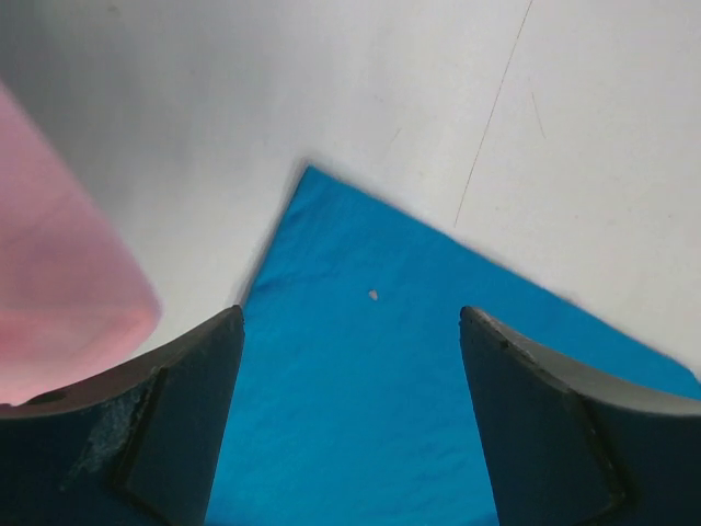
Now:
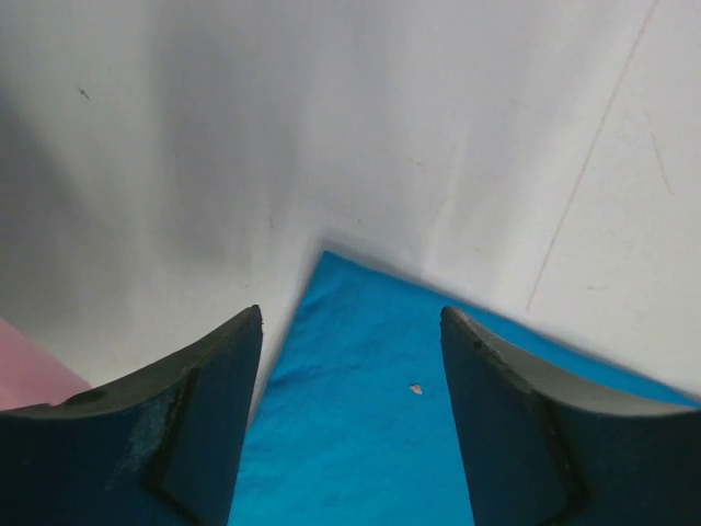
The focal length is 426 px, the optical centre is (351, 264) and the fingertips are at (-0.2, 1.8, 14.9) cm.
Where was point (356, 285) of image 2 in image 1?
[331, 198]
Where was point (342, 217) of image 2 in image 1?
[323, 138]
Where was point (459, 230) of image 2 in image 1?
[408, 155]
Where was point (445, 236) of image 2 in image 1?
[397, 160]
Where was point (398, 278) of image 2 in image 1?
[363, 193]
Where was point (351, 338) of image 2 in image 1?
[324, 245]
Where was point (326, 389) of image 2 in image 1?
[301, 295]
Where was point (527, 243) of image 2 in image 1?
[454, 170]
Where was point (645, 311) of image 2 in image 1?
[533, 229]
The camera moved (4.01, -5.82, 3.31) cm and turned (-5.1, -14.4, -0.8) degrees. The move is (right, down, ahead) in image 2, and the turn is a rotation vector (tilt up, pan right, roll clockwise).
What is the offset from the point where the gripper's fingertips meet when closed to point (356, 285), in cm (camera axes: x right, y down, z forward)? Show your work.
Match in image 1: (331, 198)
Lens distortion: small
Without the rotation = (331, 198) rotated by (5.1, 14.4, 0.8) degrees = (441, 157)
Shift in y = 157 - 285 = -128 px
Pixels from centre = 157 - 264 = -107 px
Depth = (focal length · move down - pixels from centre · move ahead) / shift = (426 · (-5.82) - (-107) · 3.31) / (-128) = (-2479.32 - (-354.17)) / (-128) = -2125.15 / (-128) = 16.6 cm
Right of the camera = (x - centre x) · depth / focal length = (356 - 351) · 16.6 / 426 = 0.2 cm
Down from the camera = (y - centre y) · depth / focal length = (285 - 264) · 16.6 / 426 = 0.8 cm
Offset = (right, down, depth) - fingertips = (0.2, 0.8, 16.6) - (-0.2, 1.8, 14.9) = (0.4, -1.0, 1.7) cm
If I closed now, would that point be between the fingertips? no
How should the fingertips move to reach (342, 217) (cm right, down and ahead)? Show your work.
Match in image 1: (323, 138)
Lens distortion: small
Without the rotation = (323, 138) rotated by (5.1, 14.4, 0.8) degrees = (434, 93)
Shift in y = 93 - 217 = -124 px
Pixels from centre = 93 - 264 = -171 px
Depth = (focal length · move down - pixels from centre · move ahead) / shift = (426 · (-5.82) - (-171) · 3.31) / (-124) = (-2479.32 - (-566.01)) / (-124) = -1913.31 / (-124) = 15.4 cm
Right of the camera = (x - centre x) · depth / focal length = (342 - 351) · 15.4 / 426 = -0.3 cm
Down from the camera = (y - centre y) · depth / focal length = (217 - 264) · 15.4 / 426 = -1.7 cm
Offset = (right, down, depth) - fingertips = (-0.3, -1.7, 15.4) - (-0.2, 1.8, 14.9) = (-0.1, -3.5, 0.5) cm
If I closed now, would that point be between the fingertips? no
